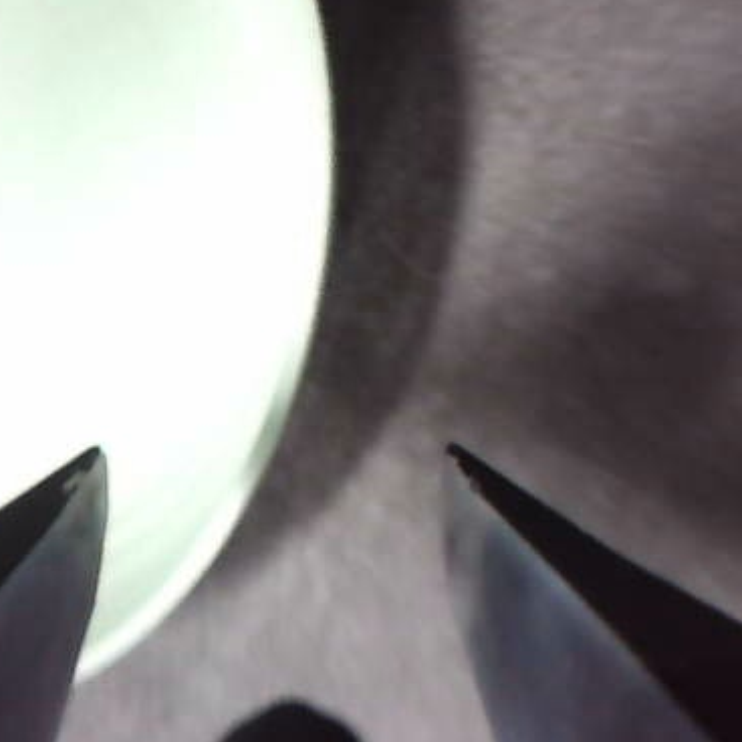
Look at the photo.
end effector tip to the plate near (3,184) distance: 12 centimeters
